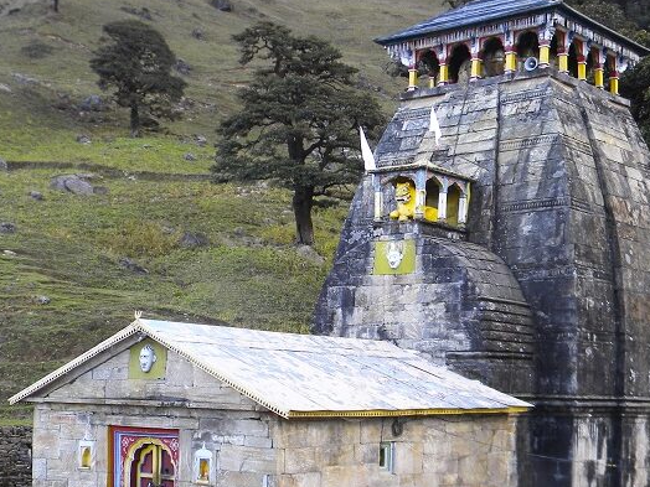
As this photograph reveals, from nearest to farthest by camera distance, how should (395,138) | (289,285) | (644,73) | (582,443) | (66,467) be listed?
1. (66,467)
2. (582,443)
3. (395,138)
4. (644,73)
5. (289,285)

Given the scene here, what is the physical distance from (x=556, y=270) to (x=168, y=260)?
70.2 ft

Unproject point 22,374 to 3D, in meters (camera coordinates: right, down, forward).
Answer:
(-6.82, 2.97, 26.28)

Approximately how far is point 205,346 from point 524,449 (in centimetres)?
607

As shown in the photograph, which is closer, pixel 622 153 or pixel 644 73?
pixel 622 153

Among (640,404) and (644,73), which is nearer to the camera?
(640,404)

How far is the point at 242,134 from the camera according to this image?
42989mm

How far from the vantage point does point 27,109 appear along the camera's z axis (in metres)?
64.1

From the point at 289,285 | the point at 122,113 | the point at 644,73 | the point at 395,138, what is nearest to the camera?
the point at 395,138

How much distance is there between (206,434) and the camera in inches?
574

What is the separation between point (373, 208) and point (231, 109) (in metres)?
51.6

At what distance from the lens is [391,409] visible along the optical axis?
15.1 meters

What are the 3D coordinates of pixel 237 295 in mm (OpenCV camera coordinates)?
(-2606, 1552, 34945)

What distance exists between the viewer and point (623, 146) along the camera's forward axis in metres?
21.9

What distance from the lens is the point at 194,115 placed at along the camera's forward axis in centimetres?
6914

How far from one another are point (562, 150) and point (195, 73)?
61.3 m

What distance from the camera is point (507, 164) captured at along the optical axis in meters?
20.7

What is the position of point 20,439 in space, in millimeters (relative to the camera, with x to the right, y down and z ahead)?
(-5355, 3449, 20461)

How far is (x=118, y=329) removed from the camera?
94.8 ft

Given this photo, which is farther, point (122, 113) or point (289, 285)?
point (122, 113)

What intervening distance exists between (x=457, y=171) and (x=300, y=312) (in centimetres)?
1345

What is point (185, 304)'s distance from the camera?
1316 inches

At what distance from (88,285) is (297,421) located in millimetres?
21355
